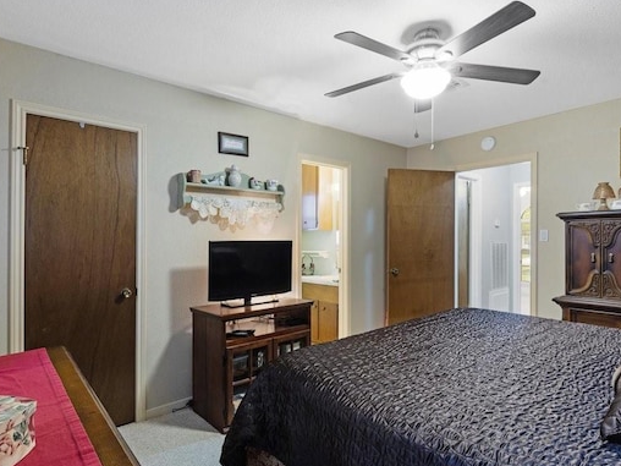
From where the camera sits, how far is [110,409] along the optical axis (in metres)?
2.61

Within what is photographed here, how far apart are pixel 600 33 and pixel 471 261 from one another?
134 inches

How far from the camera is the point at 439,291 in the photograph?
14.3ft

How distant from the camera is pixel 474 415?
1075mm

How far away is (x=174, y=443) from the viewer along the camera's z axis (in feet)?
8.03

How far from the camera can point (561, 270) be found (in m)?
3.47

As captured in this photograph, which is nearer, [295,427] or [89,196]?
[295,427]

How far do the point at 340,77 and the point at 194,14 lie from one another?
1120 mm

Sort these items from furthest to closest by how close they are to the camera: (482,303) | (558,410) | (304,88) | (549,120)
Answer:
1. (482,303)
2. (549,120)
3. (304,88)
4. (558,410)

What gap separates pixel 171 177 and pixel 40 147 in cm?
82

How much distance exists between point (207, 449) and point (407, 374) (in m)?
1.64

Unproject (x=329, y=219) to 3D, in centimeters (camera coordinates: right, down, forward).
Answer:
(24, -17, 466)

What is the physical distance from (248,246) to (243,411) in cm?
147

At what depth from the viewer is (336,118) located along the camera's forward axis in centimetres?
369

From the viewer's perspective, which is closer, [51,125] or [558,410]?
[558,410]

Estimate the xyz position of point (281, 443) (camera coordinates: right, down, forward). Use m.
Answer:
(-0.12, 0.86, 1.52)

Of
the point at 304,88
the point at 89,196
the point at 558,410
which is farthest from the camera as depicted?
the point at 304,88

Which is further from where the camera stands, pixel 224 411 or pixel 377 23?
pixel 224 411

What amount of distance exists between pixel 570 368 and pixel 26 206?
2935 millimetres

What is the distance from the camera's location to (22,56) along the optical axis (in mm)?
2302

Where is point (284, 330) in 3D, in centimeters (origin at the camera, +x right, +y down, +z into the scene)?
(-20, 76, 292)

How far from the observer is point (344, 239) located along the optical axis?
4.14 meters

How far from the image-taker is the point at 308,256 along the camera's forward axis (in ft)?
16.9
